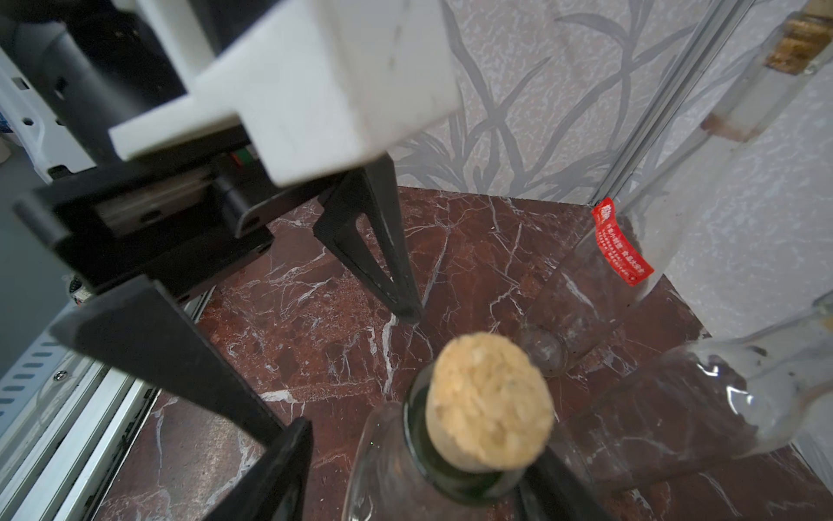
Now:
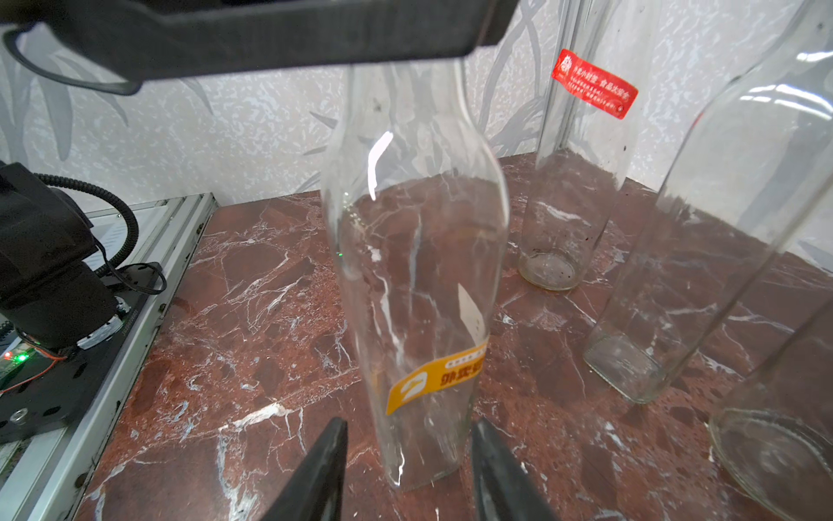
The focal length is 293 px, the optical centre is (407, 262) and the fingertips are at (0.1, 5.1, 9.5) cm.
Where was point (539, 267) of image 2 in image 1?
[531, 344]
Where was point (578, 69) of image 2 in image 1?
[610, 228]
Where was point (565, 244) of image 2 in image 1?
[566, 330]
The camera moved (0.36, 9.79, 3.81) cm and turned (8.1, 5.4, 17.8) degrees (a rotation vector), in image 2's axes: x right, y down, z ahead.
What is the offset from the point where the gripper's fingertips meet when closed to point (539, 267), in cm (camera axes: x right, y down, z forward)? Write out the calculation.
In image 1: (531, 344)
Lens distortion: small
Without the rotation = (531, 344) rotated by (-8.1, -5.4, -17.8) degrees = (529, 347)
Shift in y = 347 − 267 = 80 px
Pixels from centre = 347 − 262 = 85 px
Depth = (focal length × move down − pixels from centre × move ahead) / shift = (293 × 9.79 − 85 × 3.81) / 80 = (2868.47 − 323.85) / 80 = 2544.62 / 80 = 31.8 cm
Right of the camera = (x − centre x) × depth / focal length = (539 − 407) × 31.8 / 293 = 14.3 cm
Down from the camera = (y − centre y) × depth / focal length = (267 − 262) × 31.8 / 293 = 0.5 cm
Offset = (right, down, depth) − fingertips = (14.3, 0.5, 31.8) − (0.1, 5.1, 9.5) = (14.2, -4.6, 22.3) cm
Between the fingers? no
